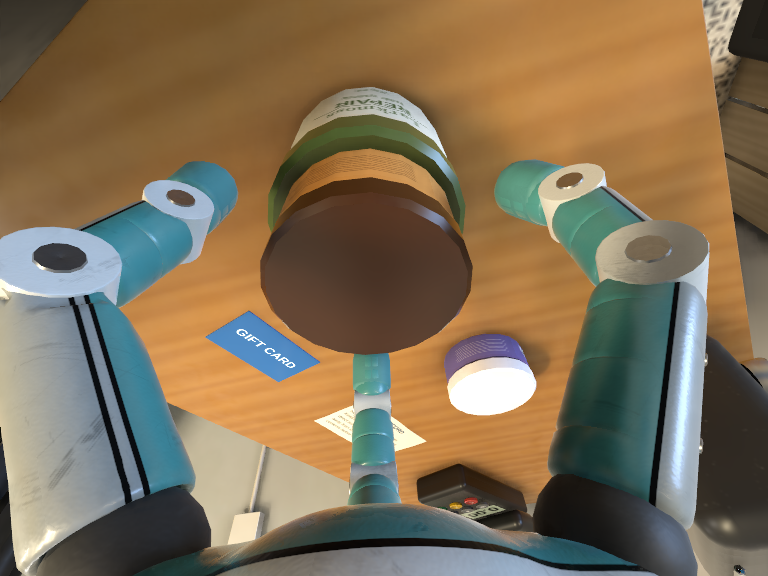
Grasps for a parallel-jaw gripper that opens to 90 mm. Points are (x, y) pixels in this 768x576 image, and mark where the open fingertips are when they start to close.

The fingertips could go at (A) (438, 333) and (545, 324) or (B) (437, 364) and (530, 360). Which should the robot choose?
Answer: B

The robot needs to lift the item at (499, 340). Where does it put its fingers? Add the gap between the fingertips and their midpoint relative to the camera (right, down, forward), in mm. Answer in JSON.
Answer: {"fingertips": [[435, 375], [534, 352]], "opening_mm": 90, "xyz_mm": [91, 70, 318]}

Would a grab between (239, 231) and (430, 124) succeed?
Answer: Yes

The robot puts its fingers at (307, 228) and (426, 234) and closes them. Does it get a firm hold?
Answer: No

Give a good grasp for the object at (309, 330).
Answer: [[253, 230], [478, 233]]

